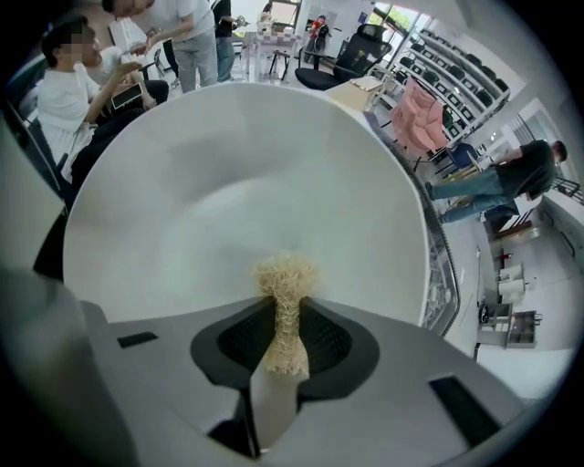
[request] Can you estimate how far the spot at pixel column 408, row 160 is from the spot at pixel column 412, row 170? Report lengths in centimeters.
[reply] 19.1
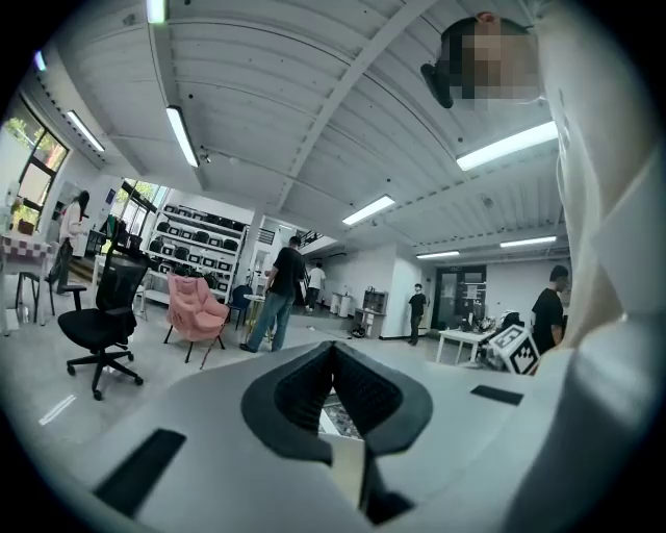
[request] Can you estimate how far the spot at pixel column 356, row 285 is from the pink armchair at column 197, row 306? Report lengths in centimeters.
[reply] 452.4
